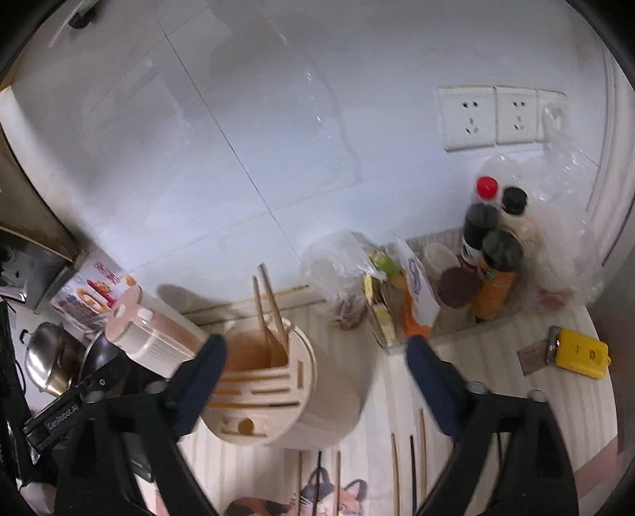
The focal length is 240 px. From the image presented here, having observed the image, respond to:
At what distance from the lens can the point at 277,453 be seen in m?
0.329

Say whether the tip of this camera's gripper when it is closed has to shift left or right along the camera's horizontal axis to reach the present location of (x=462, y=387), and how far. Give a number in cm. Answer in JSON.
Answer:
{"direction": "right", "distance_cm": 5.0}

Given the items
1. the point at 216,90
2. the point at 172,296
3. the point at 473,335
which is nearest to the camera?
the point at 216,90

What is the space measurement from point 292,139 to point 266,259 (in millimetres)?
232

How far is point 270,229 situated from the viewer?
395 mm

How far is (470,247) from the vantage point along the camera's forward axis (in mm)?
336

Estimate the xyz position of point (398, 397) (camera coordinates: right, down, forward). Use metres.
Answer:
(0.131, 0.212, 0.348)

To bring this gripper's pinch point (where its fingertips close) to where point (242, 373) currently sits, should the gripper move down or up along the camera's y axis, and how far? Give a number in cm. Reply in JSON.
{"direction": "down", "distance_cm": 7.8}

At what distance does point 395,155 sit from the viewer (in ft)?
0.982

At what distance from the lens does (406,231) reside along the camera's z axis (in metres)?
0.405

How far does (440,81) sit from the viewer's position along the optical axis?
0.690ft

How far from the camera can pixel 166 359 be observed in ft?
1.330

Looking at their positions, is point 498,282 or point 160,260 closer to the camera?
point 498,282

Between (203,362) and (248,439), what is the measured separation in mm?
163

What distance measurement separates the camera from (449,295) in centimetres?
31.0

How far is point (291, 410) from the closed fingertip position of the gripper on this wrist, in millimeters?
118

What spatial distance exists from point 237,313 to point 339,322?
0.856ft

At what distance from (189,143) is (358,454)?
527 millimetres

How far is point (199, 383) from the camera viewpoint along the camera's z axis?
7.7cm

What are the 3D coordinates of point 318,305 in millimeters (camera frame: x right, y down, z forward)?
(0, 77, 510)

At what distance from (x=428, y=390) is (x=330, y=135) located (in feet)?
0.972

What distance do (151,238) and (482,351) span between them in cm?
64.1

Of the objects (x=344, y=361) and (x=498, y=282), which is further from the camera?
(x=344, y=361)

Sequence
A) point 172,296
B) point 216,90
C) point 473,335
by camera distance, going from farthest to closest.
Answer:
point 172,296, point 473,335, point 216,90

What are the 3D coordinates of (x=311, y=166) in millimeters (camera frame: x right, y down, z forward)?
(-10, -139, 313)

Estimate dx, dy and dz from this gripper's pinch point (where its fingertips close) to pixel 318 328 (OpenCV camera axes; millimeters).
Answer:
(-2, 84, 354)
